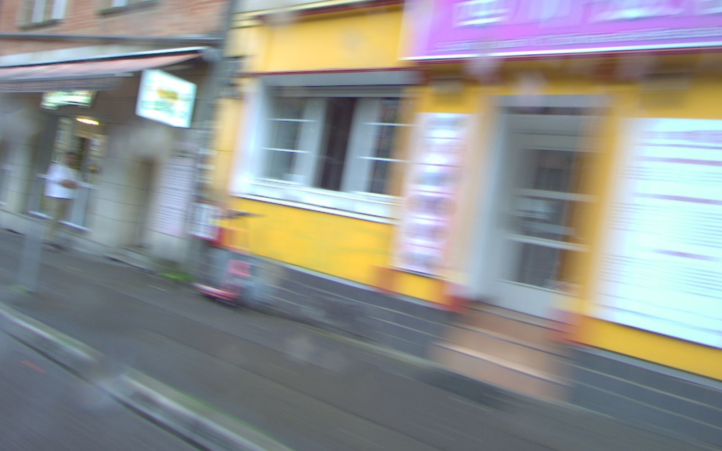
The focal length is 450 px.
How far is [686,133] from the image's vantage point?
3623 millimetres

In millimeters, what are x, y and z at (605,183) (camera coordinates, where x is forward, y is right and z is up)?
(3886, 2149, 350)

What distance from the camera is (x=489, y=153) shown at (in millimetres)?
4745

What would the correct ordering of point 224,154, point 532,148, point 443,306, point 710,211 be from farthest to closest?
point 224,154 > point 532,148 > point 443,306 > point 710,211

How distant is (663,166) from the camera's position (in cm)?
370

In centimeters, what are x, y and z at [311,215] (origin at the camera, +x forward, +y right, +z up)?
(566, -61, 12)

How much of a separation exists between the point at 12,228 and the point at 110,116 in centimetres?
425

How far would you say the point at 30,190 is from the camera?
10662 millimetres

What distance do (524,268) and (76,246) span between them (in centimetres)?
828

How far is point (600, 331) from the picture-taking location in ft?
12.5

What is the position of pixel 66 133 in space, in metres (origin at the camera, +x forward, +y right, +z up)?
(10.07, -6.49, 1.96)

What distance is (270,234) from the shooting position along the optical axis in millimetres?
6041

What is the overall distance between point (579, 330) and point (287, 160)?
5.36 m

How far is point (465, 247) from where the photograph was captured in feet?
15.0

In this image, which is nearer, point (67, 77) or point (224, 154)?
point (224, 154)

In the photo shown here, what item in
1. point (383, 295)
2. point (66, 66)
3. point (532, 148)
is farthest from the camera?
point (66, 66)

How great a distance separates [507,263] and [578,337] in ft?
5.98

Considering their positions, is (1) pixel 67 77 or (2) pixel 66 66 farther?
(2) pixel 66 66

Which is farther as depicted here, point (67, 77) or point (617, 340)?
point (67, 77)

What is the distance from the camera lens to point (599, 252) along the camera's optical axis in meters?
3.91

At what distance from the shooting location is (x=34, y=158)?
10633mm

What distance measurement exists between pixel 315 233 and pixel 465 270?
197 centimetres

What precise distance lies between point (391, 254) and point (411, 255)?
22 cm
